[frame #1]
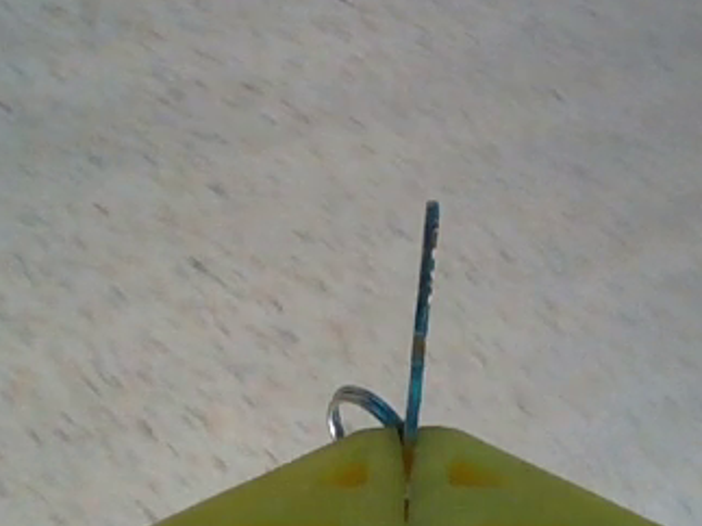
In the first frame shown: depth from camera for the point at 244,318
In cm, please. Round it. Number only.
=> 28
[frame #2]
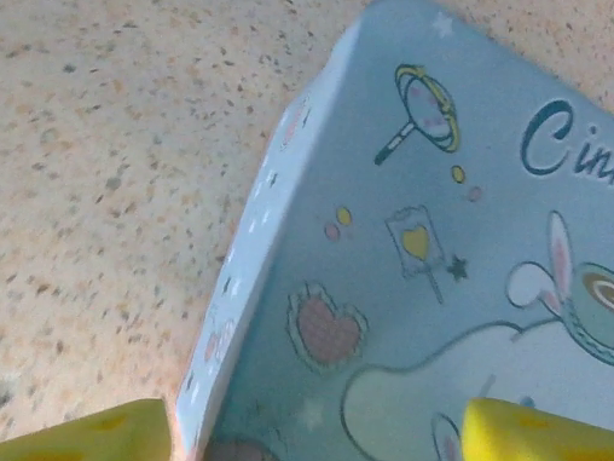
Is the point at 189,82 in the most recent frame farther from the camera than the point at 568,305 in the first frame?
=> No.
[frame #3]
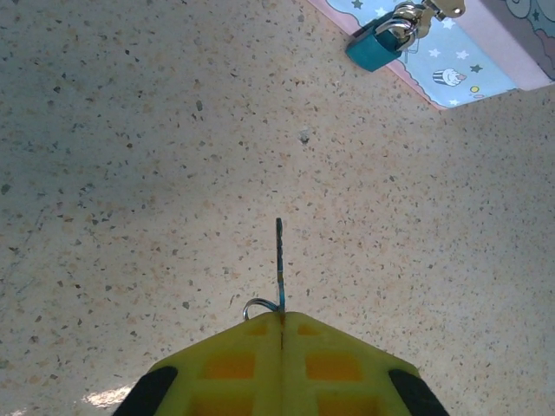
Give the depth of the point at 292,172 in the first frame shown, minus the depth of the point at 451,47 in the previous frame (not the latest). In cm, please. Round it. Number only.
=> 19
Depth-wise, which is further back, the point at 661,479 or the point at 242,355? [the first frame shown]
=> point at 661,479
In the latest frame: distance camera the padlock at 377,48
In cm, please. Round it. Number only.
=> 20
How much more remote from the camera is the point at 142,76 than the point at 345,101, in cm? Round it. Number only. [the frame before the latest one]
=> 6
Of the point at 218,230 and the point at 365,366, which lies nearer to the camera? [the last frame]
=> point at 365,366
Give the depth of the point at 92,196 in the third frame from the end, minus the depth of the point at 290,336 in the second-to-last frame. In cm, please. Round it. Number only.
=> 17
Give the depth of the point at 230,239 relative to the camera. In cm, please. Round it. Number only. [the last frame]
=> 19
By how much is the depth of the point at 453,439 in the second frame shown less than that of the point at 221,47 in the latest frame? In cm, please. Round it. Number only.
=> 8
